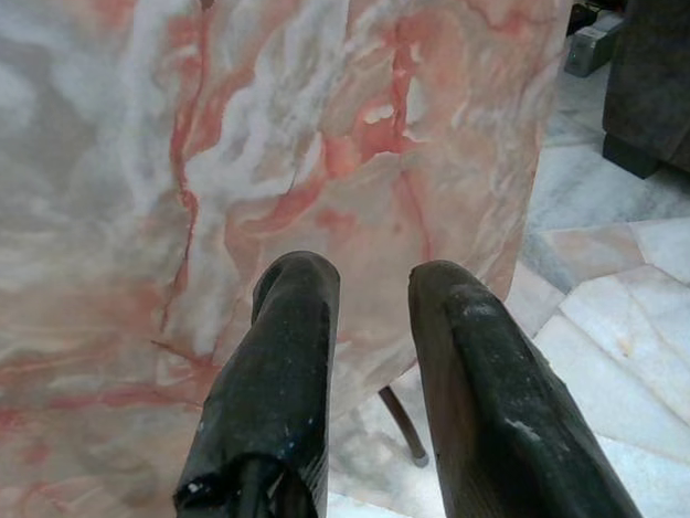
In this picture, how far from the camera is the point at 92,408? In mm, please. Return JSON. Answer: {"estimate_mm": 341}
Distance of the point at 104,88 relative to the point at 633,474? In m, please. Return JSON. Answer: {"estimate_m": 0.886}
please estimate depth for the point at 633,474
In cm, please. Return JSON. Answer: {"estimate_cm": 73.2}
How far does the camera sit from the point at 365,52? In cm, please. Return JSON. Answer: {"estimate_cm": 27.3}
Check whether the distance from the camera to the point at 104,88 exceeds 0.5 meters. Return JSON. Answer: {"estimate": false}
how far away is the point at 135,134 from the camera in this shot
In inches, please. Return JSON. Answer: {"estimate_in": 9.0}
